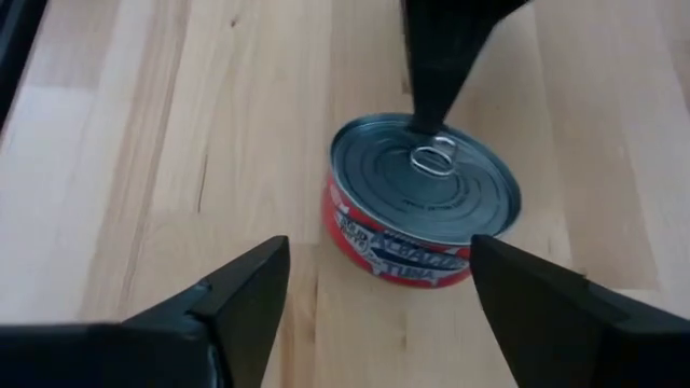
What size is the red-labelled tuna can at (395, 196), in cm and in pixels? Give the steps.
Real size ~ 8.1 cm
Edges: (329, 175), (503, 231)
Size in pixels = sqrt((503 - 329)**2 + (231 - 175)**2) = 183 px
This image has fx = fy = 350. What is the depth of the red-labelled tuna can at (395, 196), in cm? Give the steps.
Distance = focal length * real size / size in pixels = 350 * 8.1 / 183 = 15.5 cm
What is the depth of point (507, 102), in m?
0.221
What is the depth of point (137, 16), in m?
0.228
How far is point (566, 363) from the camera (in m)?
0.066
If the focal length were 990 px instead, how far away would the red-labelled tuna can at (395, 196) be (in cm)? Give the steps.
Distance = focal length * real size / size in pixels = 990 * 8.1 / 183 = 43.8 cm
